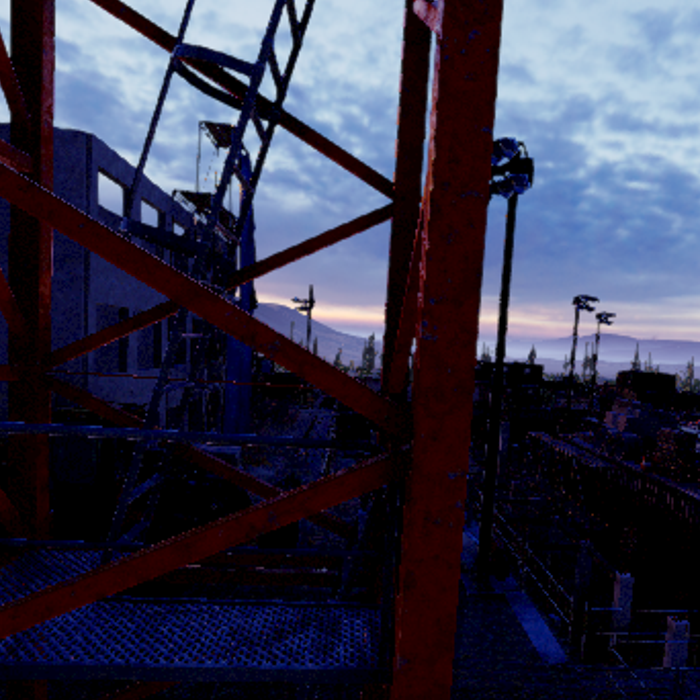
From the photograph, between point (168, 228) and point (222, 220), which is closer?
point (168, 228)

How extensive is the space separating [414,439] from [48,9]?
3.88 metres

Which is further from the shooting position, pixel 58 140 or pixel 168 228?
pixel 168 228

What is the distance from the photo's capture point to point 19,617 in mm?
2059

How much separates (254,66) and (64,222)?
1.88 m

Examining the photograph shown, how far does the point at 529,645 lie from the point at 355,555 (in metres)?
12.7

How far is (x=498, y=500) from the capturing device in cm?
4267

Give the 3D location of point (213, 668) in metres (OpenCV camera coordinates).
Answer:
(-0.58, 1.40, 2.81)

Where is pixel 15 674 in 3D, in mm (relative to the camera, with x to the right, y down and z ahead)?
(-1401, 1387, 2823)

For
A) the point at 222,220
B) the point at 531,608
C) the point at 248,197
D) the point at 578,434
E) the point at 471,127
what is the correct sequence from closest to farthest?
the point at 471,127
the point at 248,197
the point at 531,608
the point at 222,220
the point at 578,434

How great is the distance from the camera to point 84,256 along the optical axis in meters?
20.3

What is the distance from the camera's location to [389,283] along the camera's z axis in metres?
4.32

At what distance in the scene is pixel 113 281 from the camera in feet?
73.0

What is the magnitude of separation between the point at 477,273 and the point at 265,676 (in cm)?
201

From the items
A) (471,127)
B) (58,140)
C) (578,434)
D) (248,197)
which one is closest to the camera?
(471,127)

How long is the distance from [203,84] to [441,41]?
99.3 inches

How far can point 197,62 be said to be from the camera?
437 cm

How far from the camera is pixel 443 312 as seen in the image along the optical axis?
2.00 m

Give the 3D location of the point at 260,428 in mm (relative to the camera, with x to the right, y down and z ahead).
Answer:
(-5968, 5713, 46452)

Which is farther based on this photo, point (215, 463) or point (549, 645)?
point (549, 645)

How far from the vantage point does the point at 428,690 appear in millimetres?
2002

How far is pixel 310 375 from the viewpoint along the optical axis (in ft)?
6.71

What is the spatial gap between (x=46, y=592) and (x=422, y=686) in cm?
121
